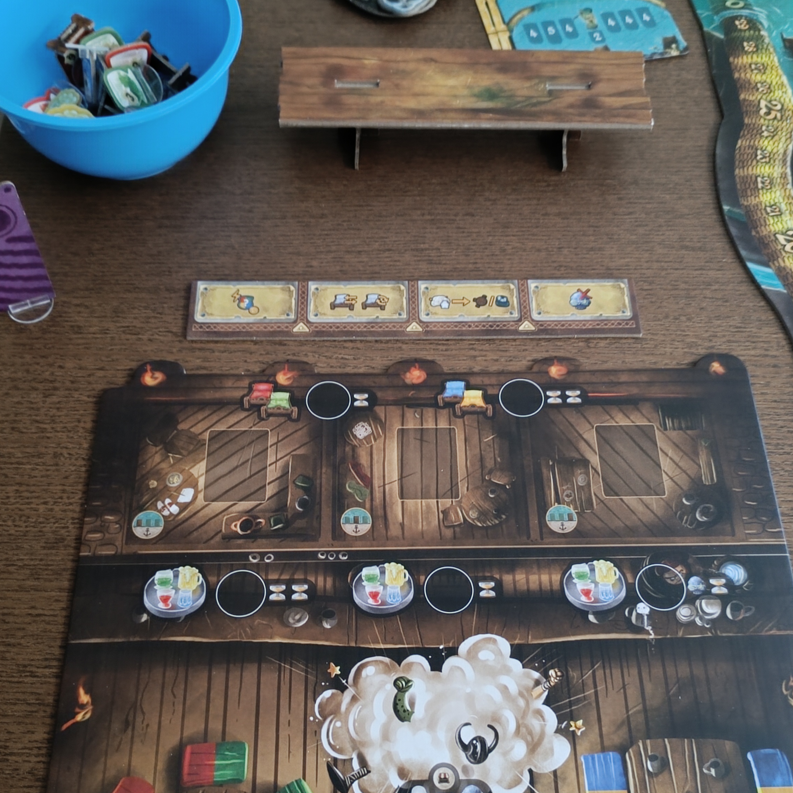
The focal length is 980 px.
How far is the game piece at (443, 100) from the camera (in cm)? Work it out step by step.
Edges: (278, 105), (652, 112)
Actual size ≈ 17.9 cm
Apparent size = √((652 − 278)² + (112 − 105)²) = 374 px
Depth = focal length × actual size ÷ apparent size = 980 × 17.9 ÷ 374 = 46.9 cm
